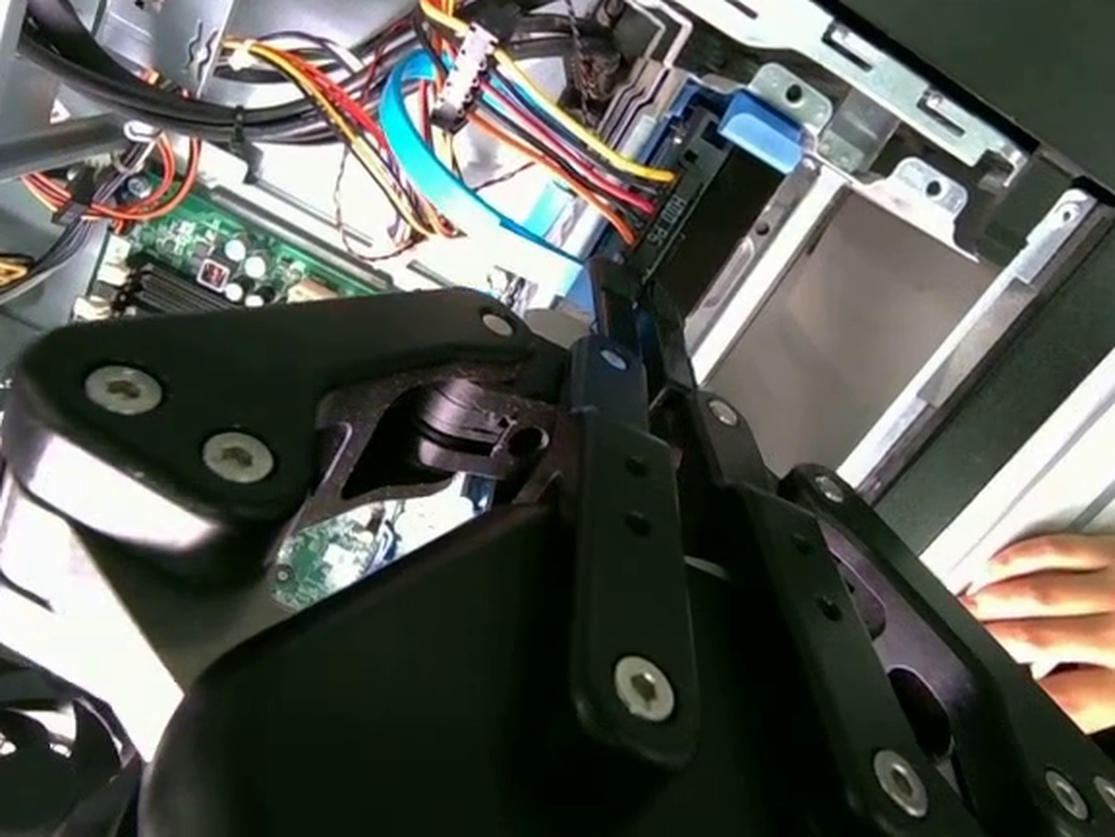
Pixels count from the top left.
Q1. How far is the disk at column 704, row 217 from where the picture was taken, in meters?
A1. Around 0.163 meters.

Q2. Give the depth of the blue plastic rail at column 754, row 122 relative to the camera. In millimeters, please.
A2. About 147 millimeters.

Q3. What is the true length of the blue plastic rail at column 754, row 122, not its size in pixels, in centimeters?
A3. I'd say 1.8 centimeters.

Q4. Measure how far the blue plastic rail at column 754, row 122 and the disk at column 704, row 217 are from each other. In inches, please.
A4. Roughly 0.9 inches in a straight line.

